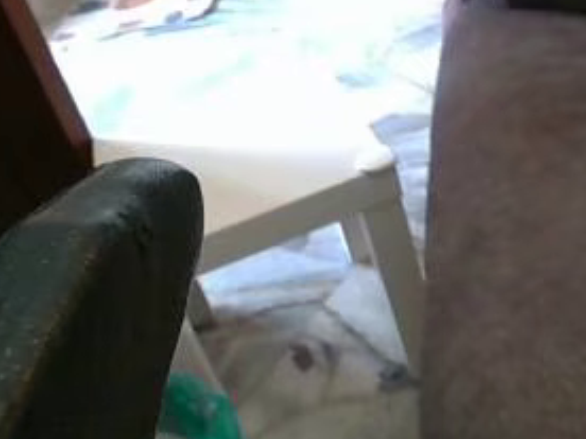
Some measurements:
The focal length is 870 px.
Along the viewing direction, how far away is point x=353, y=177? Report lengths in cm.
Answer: Approx. 94.3 cm.
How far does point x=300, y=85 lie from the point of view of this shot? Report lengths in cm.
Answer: Approx. 115.6 cm.
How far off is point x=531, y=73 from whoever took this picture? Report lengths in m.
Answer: Approx. 0.610 m.
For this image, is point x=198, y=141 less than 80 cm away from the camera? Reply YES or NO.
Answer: NO.
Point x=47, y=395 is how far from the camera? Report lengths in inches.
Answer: Approx. 2.6 in.
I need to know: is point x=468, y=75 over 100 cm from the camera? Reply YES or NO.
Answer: NO.
